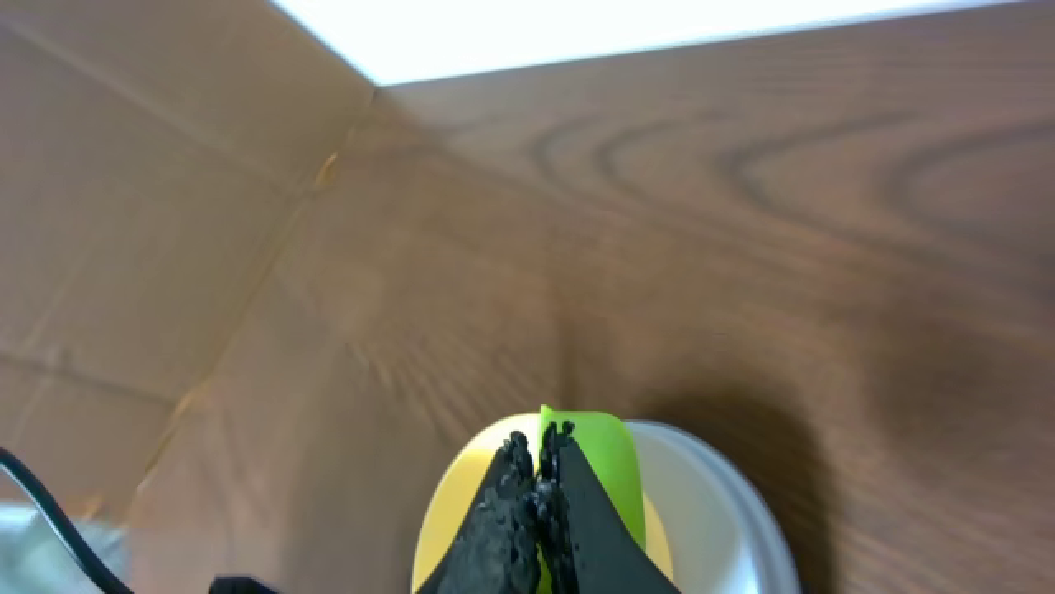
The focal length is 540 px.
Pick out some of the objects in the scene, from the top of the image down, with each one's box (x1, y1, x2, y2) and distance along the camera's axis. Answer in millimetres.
- cardboard box: [0, 0, 373, 513]; 734 mm
- yellow bowl: [412, 412, 673, 592]; 255 mm
- white plate: [626, 421, 801, 594]; 204 mm

